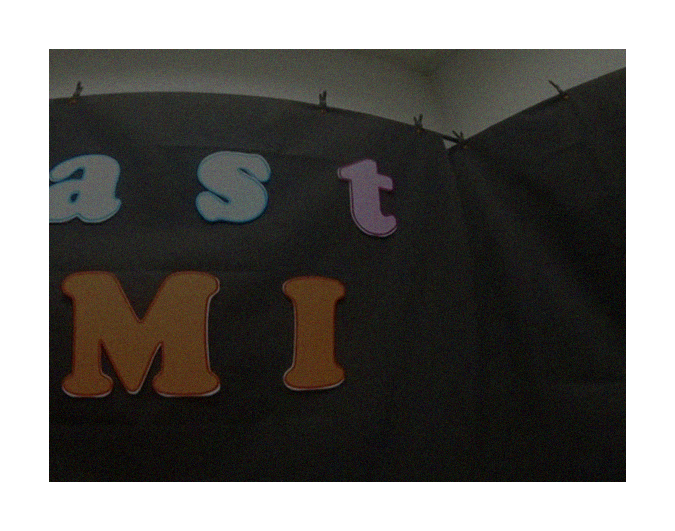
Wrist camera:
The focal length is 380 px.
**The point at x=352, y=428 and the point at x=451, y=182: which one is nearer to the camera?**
the point at x=352, y=428

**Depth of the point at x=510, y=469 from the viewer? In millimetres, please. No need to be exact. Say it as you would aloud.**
one thousand one hundred four millimetres

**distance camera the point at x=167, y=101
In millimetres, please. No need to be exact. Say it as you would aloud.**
one thousand one hundred seventy-two millimetres

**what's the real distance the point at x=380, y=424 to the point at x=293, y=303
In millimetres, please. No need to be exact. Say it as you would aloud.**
four hundred ninety millimetres

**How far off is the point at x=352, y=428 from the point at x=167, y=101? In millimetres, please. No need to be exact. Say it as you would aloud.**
one thousand three hundred ninety-three millimetres

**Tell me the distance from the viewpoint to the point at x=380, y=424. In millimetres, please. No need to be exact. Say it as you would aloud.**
one thousand fifty-three millimetres

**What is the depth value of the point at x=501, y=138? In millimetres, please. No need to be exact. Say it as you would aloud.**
one thousand five hundred sixteen millimetres

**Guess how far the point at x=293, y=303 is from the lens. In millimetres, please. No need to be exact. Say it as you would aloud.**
one thousand sixty-five millimetres

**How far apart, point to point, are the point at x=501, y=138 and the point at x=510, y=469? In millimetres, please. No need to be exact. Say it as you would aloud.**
one thousand five hundred sixteen millimetres

